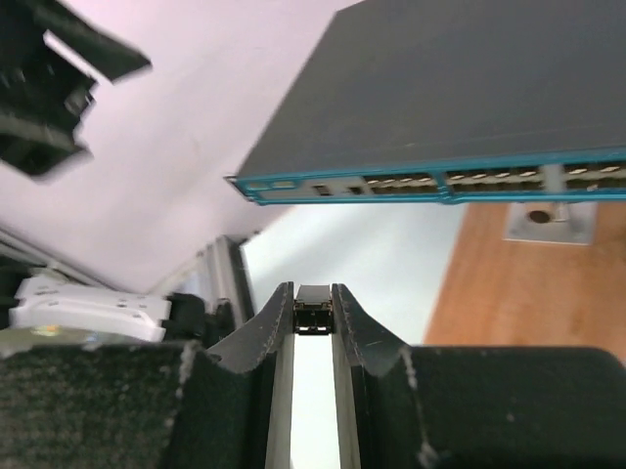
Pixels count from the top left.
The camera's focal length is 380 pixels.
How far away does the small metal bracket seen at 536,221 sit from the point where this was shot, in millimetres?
467 millimetres.
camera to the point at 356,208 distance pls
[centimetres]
67.2 centimetres.
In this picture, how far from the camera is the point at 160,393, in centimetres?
3.5 centimetres.
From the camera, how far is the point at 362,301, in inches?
22.5 inches.
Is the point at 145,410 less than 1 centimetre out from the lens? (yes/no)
No.
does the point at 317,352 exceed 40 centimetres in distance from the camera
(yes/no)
Yes.
